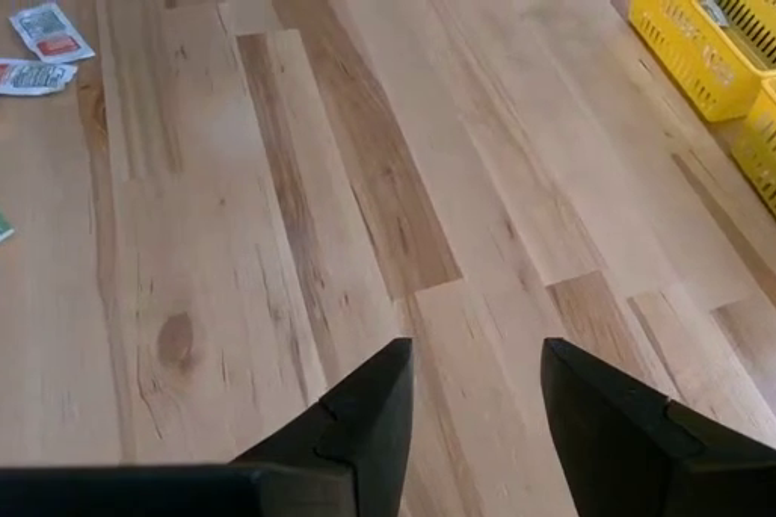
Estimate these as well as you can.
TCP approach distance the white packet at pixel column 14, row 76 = 9.3 inches
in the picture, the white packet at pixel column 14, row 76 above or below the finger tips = Above
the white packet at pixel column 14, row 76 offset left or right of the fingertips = Left by 11.1 inches
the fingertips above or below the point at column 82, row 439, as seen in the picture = Above
